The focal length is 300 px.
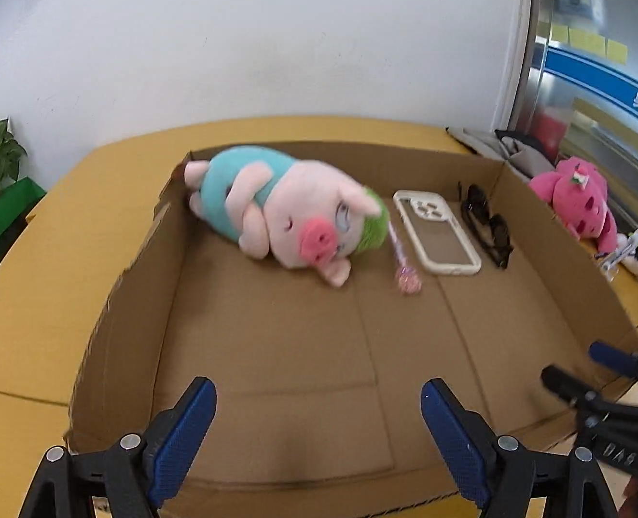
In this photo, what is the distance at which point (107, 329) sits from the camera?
0.143 m

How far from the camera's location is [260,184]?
0.243 meters

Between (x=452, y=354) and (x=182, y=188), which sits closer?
(x=452, y=354)

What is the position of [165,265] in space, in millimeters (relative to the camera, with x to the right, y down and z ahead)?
(-135, 2, 236)

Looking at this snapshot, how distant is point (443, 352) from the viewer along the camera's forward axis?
222 mm

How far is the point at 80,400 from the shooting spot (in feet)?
0.341

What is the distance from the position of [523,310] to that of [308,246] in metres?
0.238

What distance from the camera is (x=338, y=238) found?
0.247 m

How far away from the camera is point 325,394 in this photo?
19.3 centimetres

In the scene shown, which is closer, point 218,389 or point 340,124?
point 218,389

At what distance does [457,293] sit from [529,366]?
10.4 centimetres

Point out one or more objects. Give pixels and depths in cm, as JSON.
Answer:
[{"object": "pink pen", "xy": [399, 255], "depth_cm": 29.7}, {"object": "shallow cardboard box", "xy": [129, 304], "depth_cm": 17.1}, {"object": "pig plush", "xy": [284, 217], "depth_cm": 23.6}, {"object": "white phone case", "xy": [424, 207], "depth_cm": 38.0}]

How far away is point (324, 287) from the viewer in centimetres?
26.9

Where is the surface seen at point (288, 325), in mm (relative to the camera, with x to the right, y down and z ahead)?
(-25, 54, 235)

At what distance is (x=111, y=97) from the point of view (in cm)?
61.0

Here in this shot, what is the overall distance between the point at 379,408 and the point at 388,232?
0.203 meters

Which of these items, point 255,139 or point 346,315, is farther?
point 255,139

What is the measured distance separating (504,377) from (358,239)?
0.585 feet
